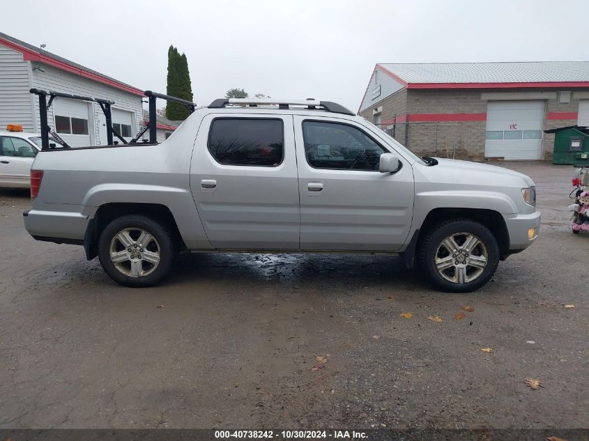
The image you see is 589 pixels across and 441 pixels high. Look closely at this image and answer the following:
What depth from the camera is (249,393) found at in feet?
9.78

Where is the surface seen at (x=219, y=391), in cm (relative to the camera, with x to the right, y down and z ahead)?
(-49, 111, 300)

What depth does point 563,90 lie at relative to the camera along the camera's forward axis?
24156 millimetres

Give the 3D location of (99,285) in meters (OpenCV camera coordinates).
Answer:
(-2.16, 0.72, 5.11)

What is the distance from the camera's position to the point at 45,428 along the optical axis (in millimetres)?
2619

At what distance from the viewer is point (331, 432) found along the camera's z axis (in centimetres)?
259

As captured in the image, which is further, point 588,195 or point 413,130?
point 413,130

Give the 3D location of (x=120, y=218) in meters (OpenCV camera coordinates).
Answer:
(-1.82, -0.02, 4.86)

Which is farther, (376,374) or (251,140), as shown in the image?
(251,140)

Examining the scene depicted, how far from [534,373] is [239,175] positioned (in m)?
3.06

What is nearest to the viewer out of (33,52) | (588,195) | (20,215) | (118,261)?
(118,261)

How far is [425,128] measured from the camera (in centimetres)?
2439

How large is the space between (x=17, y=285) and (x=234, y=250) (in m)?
2.44

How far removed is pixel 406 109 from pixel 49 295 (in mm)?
22685

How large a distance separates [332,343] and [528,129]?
2526 centimetres

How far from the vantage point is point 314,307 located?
14.6 feet

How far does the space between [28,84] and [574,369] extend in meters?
17.4

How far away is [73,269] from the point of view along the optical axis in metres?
5.73

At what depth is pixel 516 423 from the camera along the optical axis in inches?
105

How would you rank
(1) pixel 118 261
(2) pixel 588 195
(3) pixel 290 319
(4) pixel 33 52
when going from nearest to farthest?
(3) pixel 290 319 → (1) pixel 118 261 → (2) pixel 588 195 → (4) pixel 33 52

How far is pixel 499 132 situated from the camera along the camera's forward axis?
2498 cm

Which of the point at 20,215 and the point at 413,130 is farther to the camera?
the point at 413,130

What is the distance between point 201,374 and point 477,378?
1895mm
